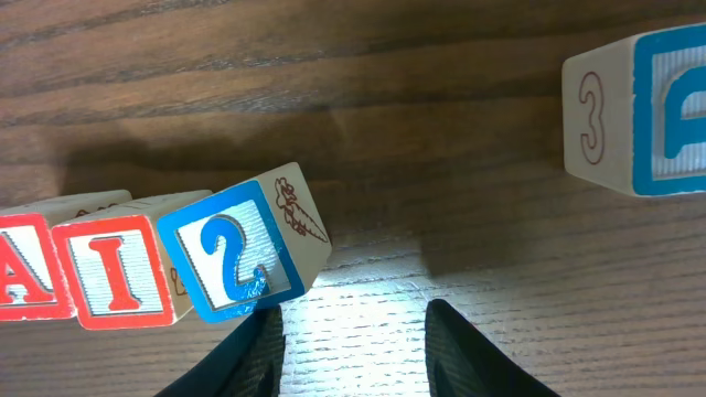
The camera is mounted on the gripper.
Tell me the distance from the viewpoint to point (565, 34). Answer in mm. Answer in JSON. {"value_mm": 89}
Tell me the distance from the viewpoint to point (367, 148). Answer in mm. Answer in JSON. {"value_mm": 103}
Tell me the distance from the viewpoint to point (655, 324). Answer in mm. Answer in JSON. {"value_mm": 100}
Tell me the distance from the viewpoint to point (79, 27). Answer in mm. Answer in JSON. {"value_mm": 110}
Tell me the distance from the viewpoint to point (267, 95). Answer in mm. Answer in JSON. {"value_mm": 105}
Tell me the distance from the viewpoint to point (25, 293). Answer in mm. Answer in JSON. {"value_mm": 96}
